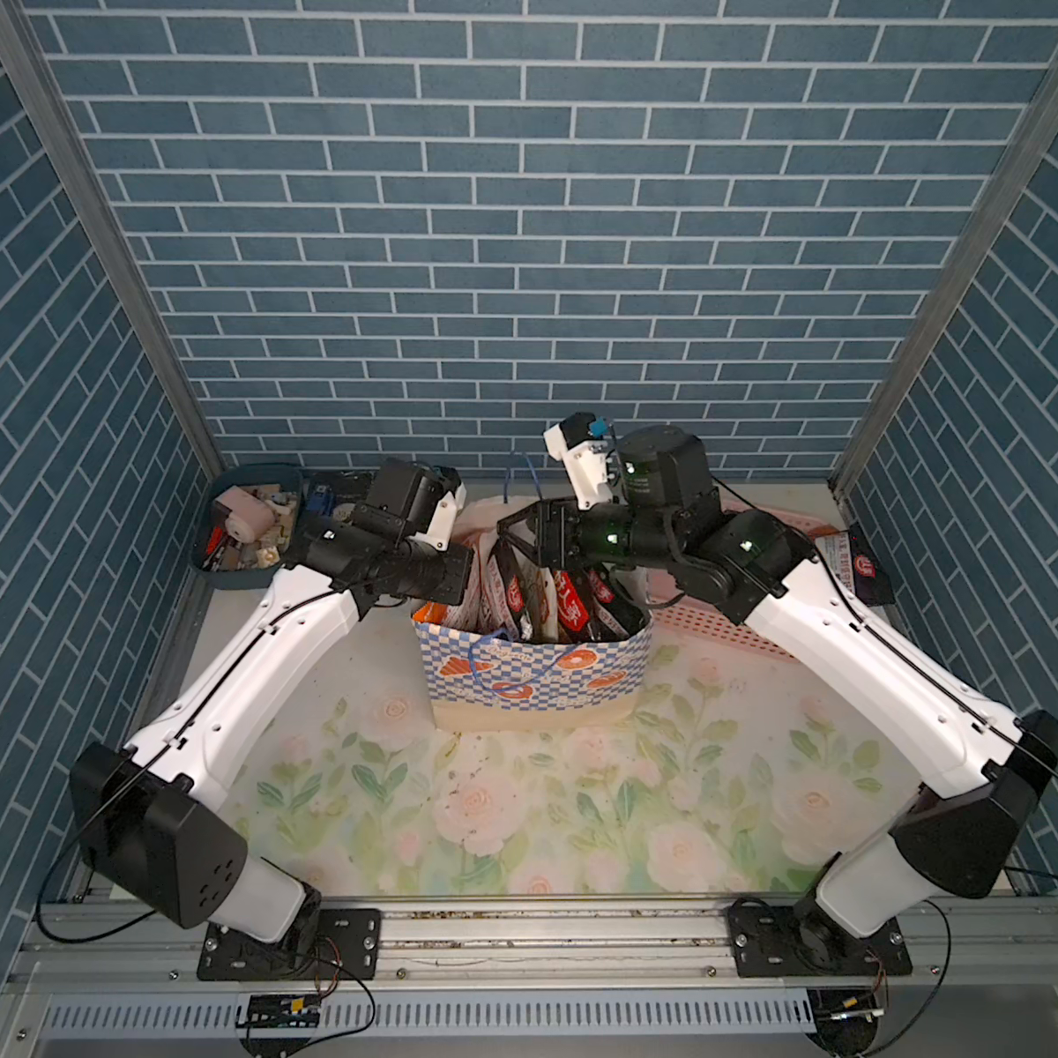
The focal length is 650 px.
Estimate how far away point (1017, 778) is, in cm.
41.2
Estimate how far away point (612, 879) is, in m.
0.80
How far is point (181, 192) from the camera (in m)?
0.87
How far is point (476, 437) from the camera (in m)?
1.18
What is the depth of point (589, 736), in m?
0.92
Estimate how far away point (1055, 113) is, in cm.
77.8
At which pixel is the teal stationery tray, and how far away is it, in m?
(254, 511), 1.108 m
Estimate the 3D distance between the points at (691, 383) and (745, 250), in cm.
23.1
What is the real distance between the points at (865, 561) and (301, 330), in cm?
93.8
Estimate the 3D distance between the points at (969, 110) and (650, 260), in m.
0.41
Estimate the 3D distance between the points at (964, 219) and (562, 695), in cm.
86.2
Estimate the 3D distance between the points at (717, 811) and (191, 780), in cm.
68.0
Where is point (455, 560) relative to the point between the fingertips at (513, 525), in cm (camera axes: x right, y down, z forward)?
-6.2, 3.8, -0.3
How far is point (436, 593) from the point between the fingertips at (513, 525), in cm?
11.1
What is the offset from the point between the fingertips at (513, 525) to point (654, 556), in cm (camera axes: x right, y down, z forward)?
12.3, 3.1, -12.9
